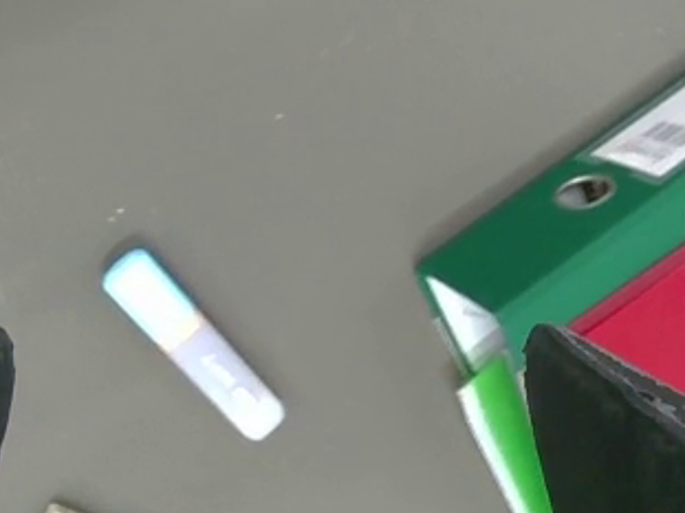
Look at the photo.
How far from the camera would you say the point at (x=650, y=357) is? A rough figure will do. Around 45 centimetres.
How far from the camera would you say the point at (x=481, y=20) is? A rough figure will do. Around 43 centimetres.
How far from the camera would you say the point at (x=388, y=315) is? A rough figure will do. Around 45 centimetres.
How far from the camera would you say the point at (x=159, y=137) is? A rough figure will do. Around 37 centimetres.
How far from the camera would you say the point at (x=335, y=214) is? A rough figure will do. Around 42 centimetres.
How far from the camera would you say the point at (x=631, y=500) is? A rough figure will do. Around 11 centimetres.
